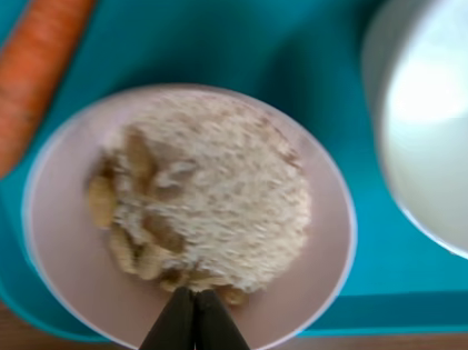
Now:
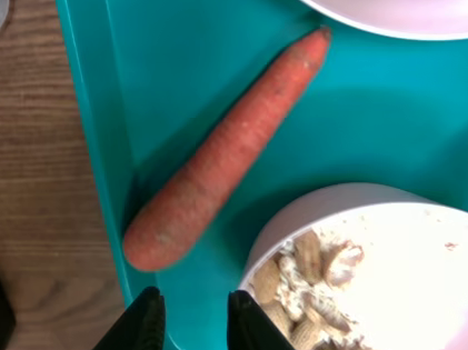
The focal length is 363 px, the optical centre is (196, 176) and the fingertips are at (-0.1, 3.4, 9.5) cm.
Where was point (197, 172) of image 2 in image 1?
out of view
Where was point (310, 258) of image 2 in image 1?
[140, 174]
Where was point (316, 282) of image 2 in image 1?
[149, 201]
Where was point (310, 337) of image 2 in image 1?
[152, 262]
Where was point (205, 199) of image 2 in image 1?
[5, 101]
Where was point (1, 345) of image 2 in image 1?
out of view
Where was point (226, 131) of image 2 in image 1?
[19, 23]
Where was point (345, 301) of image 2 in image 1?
[181, 221]
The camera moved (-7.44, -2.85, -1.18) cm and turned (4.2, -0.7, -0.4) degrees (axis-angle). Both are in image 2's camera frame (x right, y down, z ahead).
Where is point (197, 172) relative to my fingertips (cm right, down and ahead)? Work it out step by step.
In image 1: out of view, so can't triangulate
Estimated depth: about 15.0 cm
Right of the camera = (x - centre x) * depth / focal length = (197 - 196) * 15.0 / 363 = 0.0 cm
Down from the camera = (y - centre y) * depth / focal length = (172 - 176) * 15.0 / 363 = -0.2 cm
From the fingertips = (right, down, depth) - fingertips = (0.0, -0.2, 15.0) - (-0.1, 3.4, 9.5) = (0.1, -3.6, 5.5) cm
Between the fingers? no
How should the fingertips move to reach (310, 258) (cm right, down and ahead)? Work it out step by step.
In image 1: (140, 174)
Lens distortion: small
Corrected for the turn = (140, 174) rotated by (-4.2, 0.7, 0.4) degrees = (144, 200)
Parallax in x = 144 - 310 = -166 px
Pixels from centre = 144 - 196 = -52 px
Depth = (focal length * move right - pixels from centre * move ahead) / parallax = (363 * (-7.44) - (-52) * (-1.18)) / (-166) = (-2700.72 - 61.36) / (-166) = -2762.08 / (-166) = 16.6 cm
Right of the camera = (x - centre x) * depth / focal length = (310 - 196) * 16.6 / 363 = 5.2 cm
Down from the camera = (y - centre y) * depth / focal length = (258 - 176) * 16.6 / 363 = 3.7 cm
From the fingertips = (right, down, depth) - fingertips = (5.2, 3.7, 16.6) - (-0.1, 3.4, 9.5) = (5.3, 0.3, 7.1) cm
Between the fingers? no
